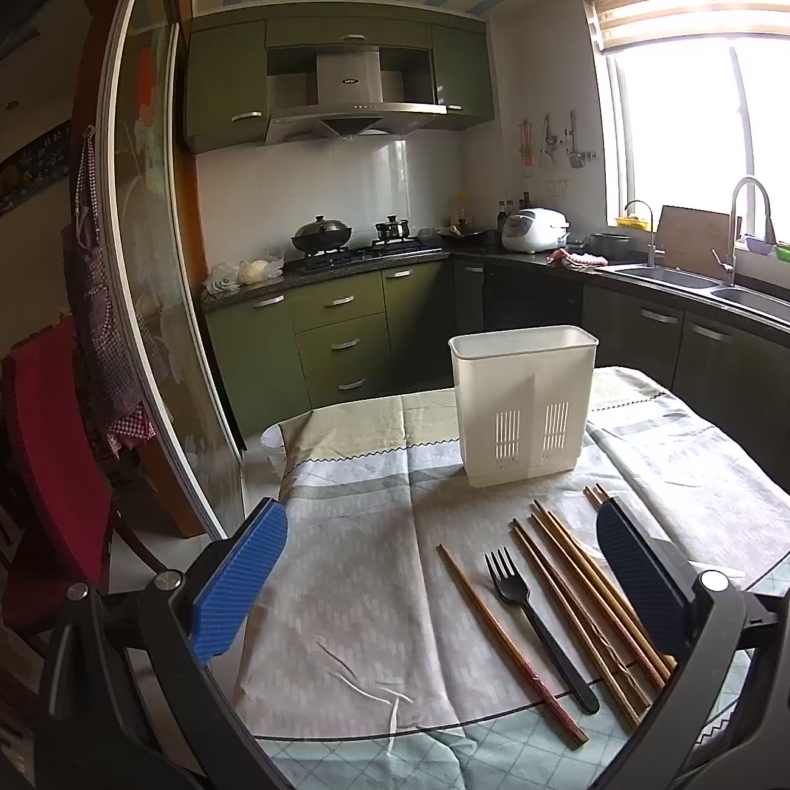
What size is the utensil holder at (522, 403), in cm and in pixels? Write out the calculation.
True span ≈ 16.6 cm
Edge pixels: (522, 328), (537, 477)
Span in the image = √((537 - 522)² + (477 - 328)²) = 150 px
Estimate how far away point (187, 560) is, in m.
1.101
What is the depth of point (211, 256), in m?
1.724
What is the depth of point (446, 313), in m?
1.999
